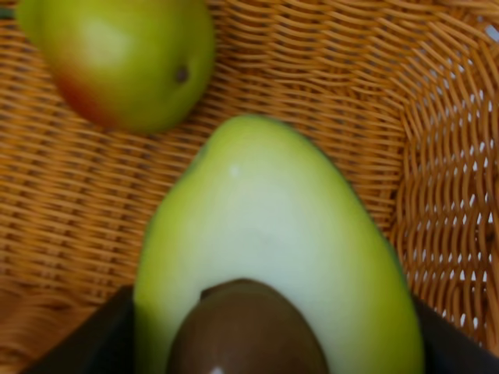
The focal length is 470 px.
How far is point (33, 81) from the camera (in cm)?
23.1
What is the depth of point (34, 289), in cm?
20.8
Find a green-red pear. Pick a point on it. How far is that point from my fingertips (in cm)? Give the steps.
Where the fingertips would meet: at (266, 311), depth ≈ 12.0 cm
Green-red pear: at (125, 58), depth ≈ 16.3 cm
Forward = object depth - fingertip depth = 16.3 - 12.0 = 4.3 cm
Right of the fingertips ≈ -4.7 cm
Down from the fingertips ≈ -7.6 cm
Distance = √(forward² + right² + down²) = √(4.3² + (-4.7)² + (-7.6)²) = 9.9 cm
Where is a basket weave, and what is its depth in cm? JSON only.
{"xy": [63, 211], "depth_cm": 21.7}
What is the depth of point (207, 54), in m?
0.188
